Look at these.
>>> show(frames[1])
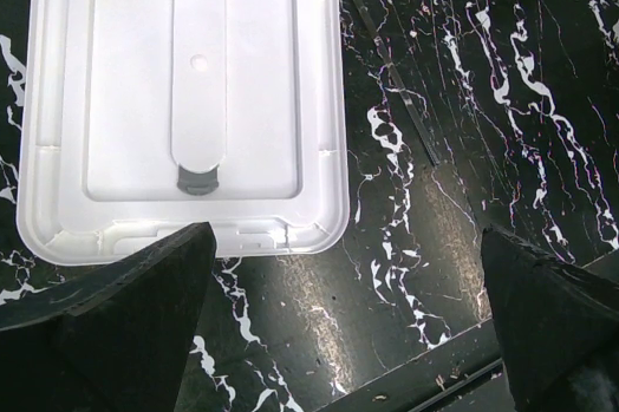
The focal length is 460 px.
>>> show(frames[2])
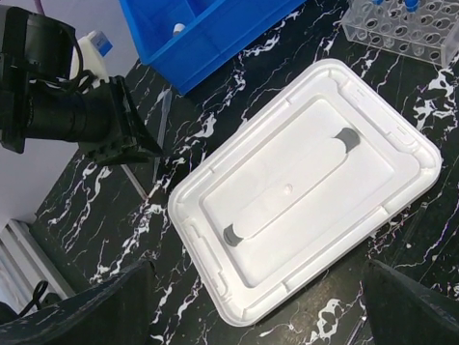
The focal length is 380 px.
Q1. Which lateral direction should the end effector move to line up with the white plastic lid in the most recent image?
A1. Right

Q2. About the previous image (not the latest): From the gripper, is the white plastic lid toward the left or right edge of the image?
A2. Left

